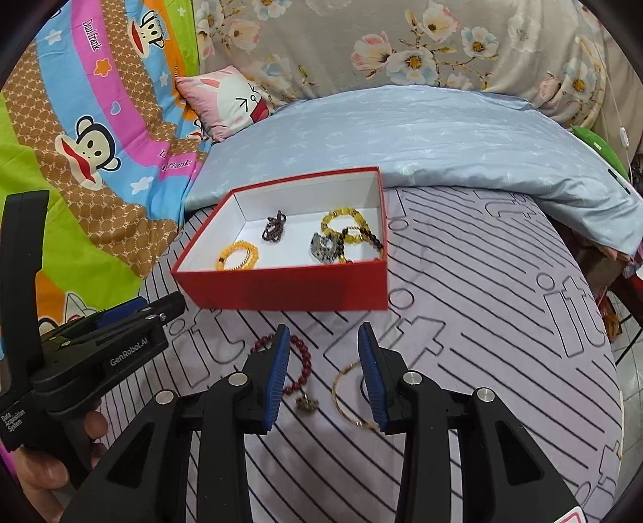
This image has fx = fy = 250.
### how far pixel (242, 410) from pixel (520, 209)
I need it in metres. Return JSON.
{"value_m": 0.413}

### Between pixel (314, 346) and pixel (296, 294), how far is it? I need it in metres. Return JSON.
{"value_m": 0.051}

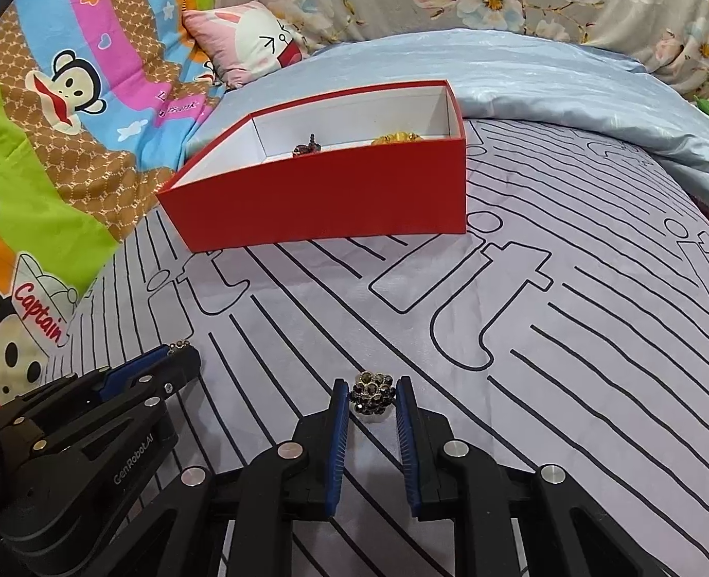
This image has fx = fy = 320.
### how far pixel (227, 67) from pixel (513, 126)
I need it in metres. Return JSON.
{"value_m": 0.831}

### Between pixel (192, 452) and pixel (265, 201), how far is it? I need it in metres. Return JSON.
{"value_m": 0.158}

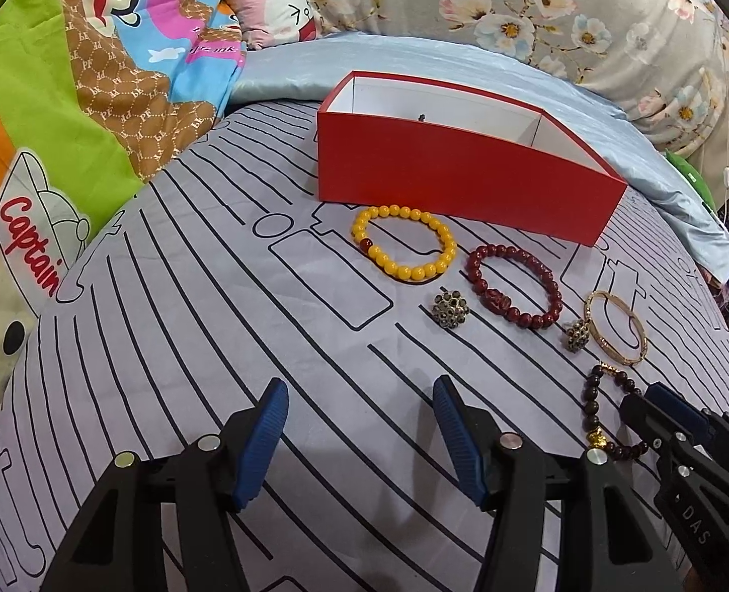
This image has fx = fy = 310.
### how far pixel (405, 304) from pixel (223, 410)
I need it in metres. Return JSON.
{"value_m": 0.101}

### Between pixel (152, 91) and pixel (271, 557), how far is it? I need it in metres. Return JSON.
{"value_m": 0.462}

